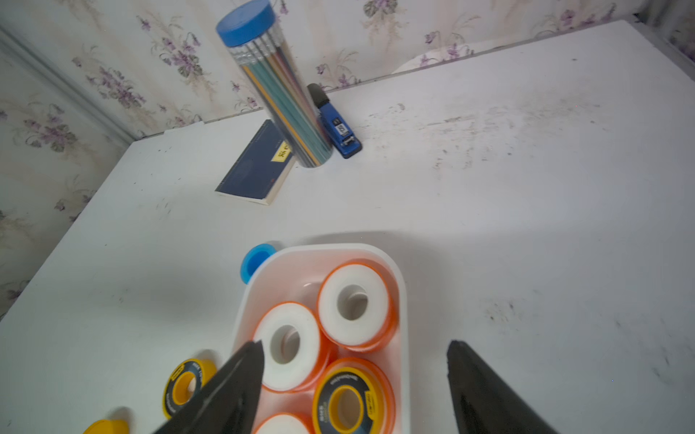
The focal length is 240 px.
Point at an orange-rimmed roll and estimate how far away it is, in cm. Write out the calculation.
Position in the image: (353, 285)
Edge pixels: (319, 321), (391, 296)
Size in the image = sqrt((391 - 319)^2 + (321 - 296)^2) = 76 px
Actual size: about 7.0 cm
Depth = focal length * actual size / size in the image = 240 * 7.0 / 76 = 22.1 cm
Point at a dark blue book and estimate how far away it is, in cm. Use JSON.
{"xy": [257, 175], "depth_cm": 43.5}
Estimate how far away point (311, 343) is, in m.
0.219
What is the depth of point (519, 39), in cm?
46.5
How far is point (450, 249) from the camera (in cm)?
27.9
